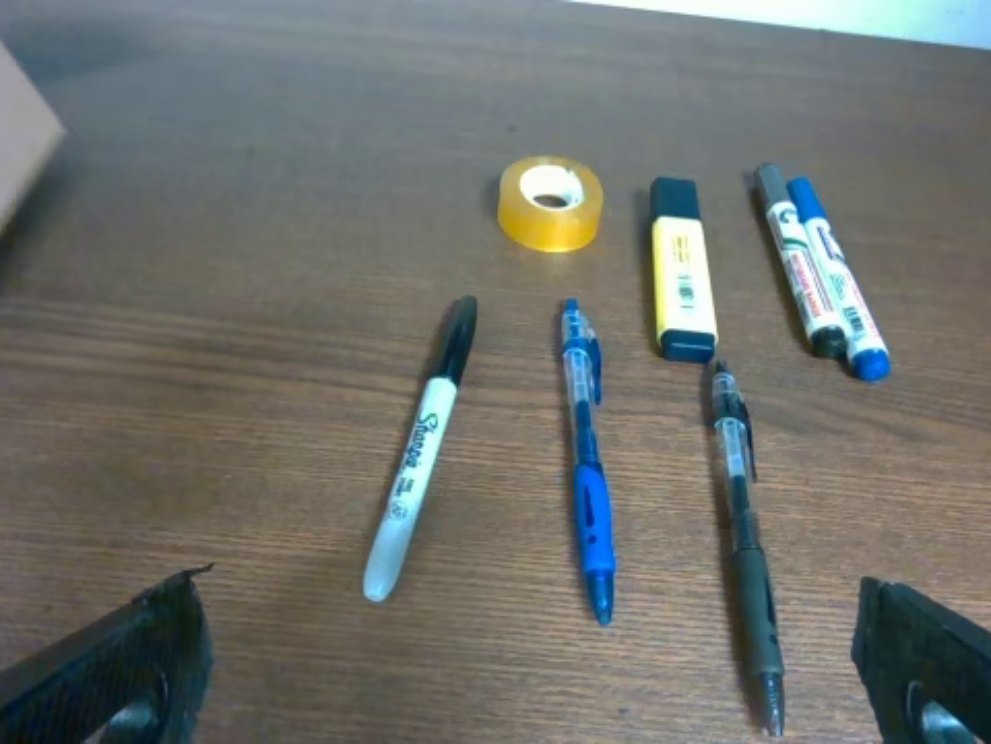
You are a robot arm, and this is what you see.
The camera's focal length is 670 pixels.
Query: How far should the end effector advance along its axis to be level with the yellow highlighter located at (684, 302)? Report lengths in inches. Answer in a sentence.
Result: Depth-wise, along the approach, the yellow highlighter located at (684, 302) lies in front of the fingers by 8.4 inches.
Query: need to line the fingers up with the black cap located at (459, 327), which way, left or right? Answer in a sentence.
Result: Aligning the TCP with the black cap located at (459, 327) requires a shift to the left.
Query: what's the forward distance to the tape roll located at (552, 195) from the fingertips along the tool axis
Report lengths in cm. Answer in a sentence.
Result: Counting only the direction the gripper points, the tape roll located at (552, 195) is ahead of the jaw tips by 28.8 centimetres.
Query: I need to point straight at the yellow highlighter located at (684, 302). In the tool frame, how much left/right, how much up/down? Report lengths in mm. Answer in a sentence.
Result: To center the yellow highlighter located at (684, 302) on the tool axis, the gripper moves 63 millimetres to the right and 26 millimetres down.
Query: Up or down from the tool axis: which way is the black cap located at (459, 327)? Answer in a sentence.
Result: For pointing at the black cap located at (459, 327), the required vertical shift in the gripper frame is down.
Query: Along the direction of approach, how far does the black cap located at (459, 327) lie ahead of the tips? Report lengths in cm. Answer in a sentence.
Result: The forward distance from the fingertips along the gripper's pointing direction to the black cap located at (459, 327) is 19.3 centimetres.
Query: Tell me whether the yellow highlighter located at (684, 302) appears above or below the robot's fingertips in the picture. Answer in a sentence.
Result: In the picture, the yellow highlighter located at (684, 302) is above the robot's fingertips.
